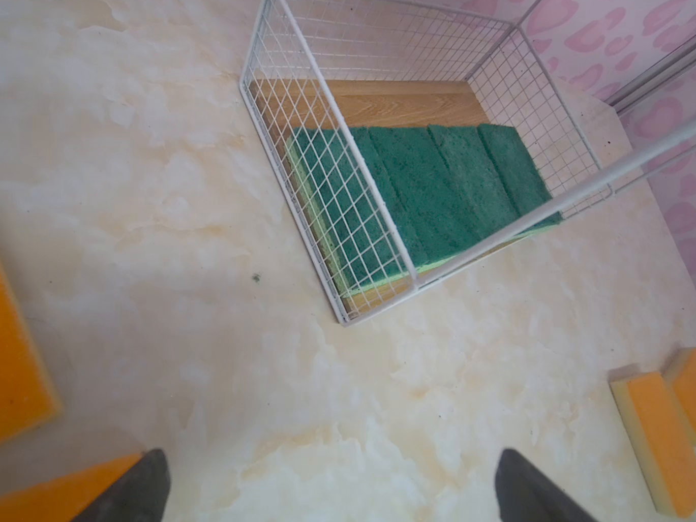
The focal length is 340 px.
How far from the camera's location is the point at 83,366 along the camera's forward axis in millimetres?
162

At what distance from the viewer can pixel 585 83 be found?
0.71 metres

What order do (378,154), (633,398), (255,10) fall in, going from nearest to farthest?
1. (378,154)
2. (255,10)
3. (633,398)

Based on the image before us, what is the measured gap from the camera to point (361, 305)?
241 mm

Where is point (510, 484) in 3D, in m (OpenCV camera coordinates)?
(0.041, 0.053, 0.087)

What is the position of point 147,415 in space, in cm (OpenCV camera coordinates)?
(-10.4, 7.4, 16.8)

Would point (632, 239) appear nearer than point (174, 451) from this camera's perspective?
No

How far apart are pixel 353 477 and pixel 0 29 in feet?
1.10

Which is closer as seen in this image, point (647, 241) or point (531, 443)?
point (531, 443)

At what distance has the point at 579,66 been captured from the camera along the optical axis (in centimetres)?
66.9

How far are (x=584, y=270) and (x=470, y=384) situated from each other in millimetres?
259

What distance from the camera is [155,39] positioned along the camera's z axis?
0.25m

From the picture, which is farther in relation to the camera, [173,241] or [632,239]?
[632,239]

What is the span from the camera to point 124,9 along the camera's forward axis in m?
0.25

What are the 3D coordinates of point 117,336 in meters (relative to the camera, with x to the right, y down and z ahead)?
(-0.123, 0.037, 0.173)

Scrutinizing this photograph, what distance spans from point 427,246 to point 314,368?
0.12 metres

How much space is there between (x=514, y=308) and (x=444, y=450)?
15.8 cm

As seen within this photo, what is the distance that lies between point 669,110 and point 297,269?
2.723ft

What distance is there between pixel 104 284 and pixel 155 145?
94 millimetres

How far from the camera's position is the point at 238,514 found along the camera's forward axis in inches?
6.74

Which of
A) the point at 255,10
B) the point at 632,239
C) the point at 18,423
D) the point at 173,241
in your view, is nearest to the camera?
the point at 18,423

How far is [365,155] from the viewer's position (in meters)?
0.27

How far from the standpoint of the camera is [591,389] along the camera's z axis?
358 millimetres
